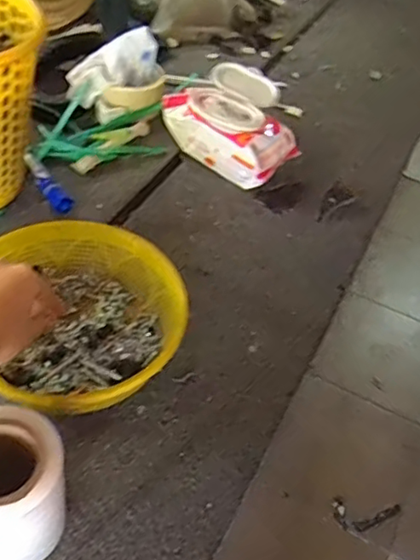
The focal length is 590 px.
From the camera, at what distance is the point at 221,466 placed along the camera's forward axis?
483 mm

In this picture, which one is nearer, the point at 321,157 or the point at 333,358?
the point at 321,157

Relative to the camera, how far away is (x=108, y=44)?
2.732 feet

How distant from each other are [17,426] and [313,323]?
0.341m

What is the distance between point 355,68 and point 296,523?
1.156 m

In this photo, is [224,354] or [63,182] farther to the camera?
[63,182]

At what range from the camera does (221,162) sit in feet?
2.472

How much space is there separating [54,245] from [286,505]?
1273mm

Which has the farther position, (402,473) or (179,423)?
(402,473)

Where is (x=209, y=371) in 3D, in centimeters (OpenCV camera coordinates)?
(-0.1, 8.7, 55.1)

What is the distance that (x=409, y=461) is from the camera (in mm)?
1861

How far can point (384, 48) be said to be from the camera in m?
1.158

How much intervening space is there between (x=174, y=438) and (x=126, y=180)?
1.163 ft

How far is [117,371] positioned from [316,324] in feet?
0.760

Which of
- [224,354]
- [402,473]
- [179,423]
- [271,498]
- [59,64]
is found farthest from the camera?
[402,473]

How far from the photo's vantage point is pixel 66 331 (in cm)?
52.7

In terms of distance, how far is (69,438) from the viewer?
483 millimetres

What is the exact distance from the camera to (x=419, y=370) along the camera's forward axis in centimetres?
206.8

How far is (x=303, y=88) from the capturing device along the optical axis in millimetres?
967

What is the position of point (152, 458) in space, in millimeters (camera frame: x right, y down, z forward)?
(-48, 149, 481)

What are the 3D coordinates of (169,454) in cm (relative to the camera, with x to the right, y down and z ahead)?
(-3.4, 14.7, 48.5)

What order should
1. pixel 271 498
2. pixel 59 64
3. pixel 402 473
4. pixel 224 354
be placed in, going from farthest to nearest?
1. pixel 402 473
2. pixel 271 498
3. pixel 59 64
4. pixel 224 354

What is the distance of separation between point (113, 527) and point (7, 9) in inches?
20.56
